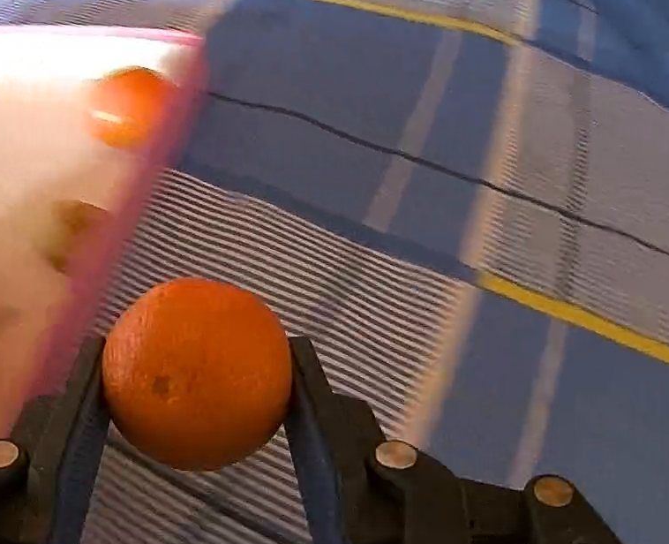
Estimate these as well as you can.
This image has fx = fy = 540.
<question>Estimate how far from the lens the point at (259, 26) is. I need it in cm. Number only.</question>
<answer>28</answer>
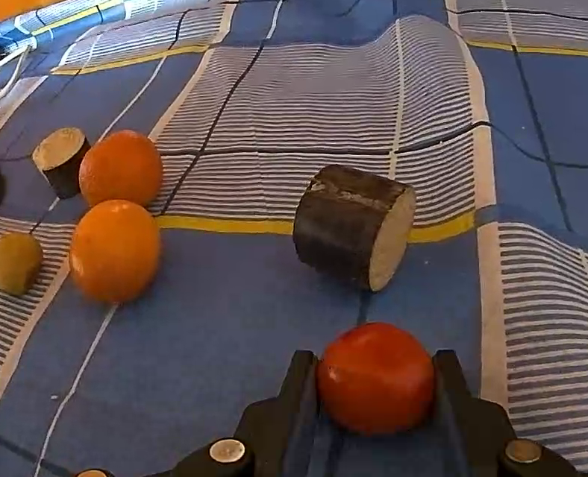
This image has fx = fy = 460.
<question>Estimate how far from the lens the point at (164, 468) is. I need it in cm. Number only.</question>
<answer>12</answer>
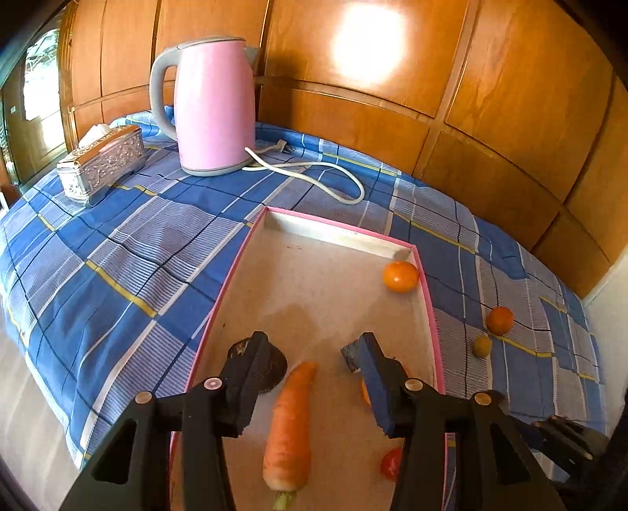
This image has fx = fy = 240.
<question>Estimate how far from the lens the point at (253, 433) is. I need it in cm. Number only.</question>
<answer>14</answer>
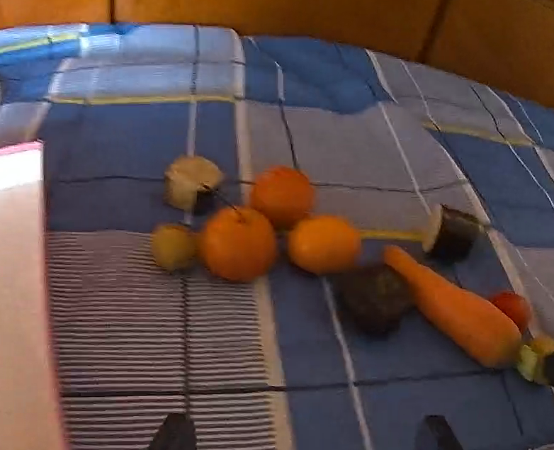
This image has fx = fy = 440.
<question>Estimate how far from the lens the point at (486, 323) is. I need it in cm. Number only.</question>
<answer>21</answer>
